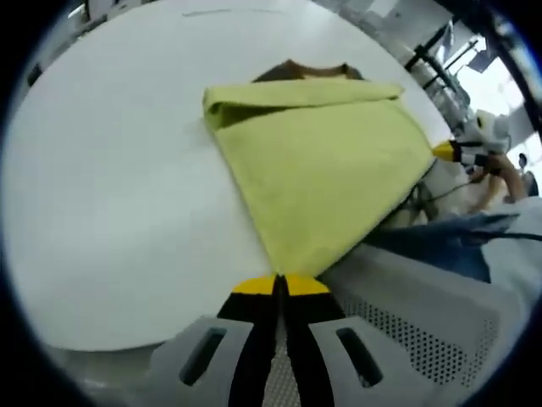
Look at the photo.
For this image, determine the depth of the spot at pixel (x=351, y=63).
Approximately 26.6 centimetres
Which is the far one, the spot at pixel (x=126, y=196) or the spot at pixel (x=340, y=134)?
The spot at pixel (x=340, y=134)
Is the camera closer to the spot at pixel (x=298, y=191) than to the spot at pixel (x=244, y=342)? True or false?
False
Work out how far the spot at pixel (x=318, y=106) is from the camera's viewpoint.
Approximately 17.7 centimetres
Camera distance of the spot at pixel (x=220, y=162)?
Approximately 13.5 centimetres
what's the real distance the spot at pixel (x=318, y=106) to the spot at pixel (x=244, y=342)
Approximately 20.8 centimetres
